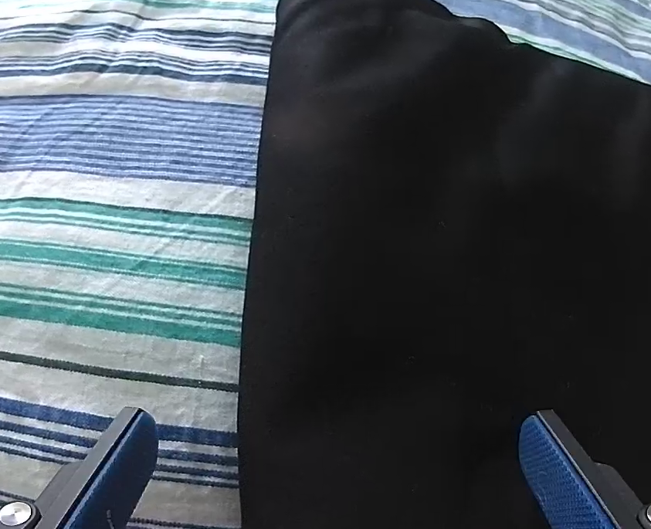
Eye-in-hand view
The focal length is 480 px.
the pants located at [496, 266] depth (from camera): 6.0 in
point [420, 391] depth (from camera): 5.2 in
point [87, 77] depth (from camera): 8.0 in
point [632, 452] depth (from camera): 5.3 in
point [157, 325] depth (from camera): 5.7 in
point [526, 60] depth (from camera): 7.8 in
